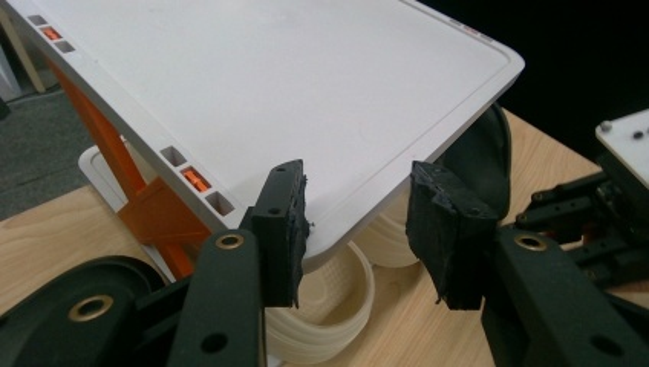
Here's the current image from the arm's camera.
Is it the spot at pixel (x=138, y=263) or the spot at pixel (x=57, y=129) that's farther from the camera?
spot at pixel (x=57, y=129)
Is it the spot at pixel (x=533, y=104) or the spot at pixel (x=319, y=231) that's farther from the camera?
spot at pixel (x=533, y=104)
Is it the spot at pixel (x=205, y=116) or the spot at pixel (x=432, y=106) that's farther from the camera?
spot at pixel (x=432, y=106)
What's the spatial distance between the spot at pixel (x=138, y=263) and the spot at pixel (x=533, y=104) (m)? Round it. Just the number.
0.84
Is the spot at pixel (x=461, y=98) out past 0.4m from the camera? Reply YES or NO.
NO
